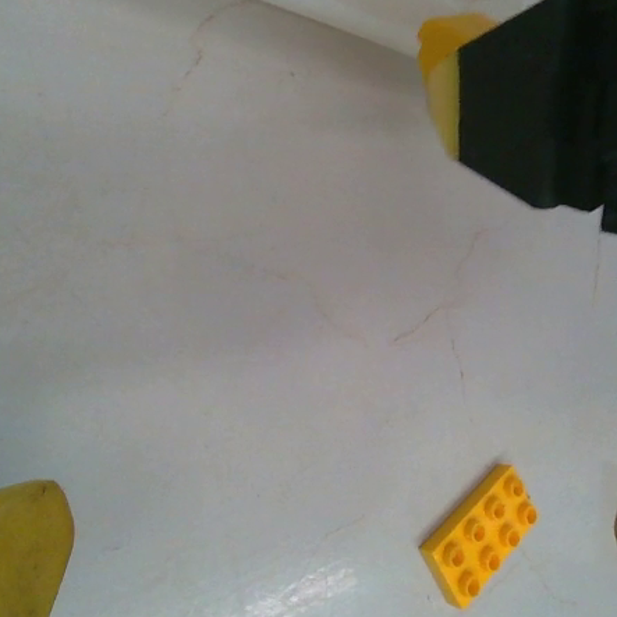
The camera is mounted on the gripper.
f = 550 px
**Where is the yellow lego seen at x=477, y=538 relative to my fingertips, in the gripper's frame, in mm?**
Right 63 millimetres, down 133 millimetres, forward 110 millimetres.

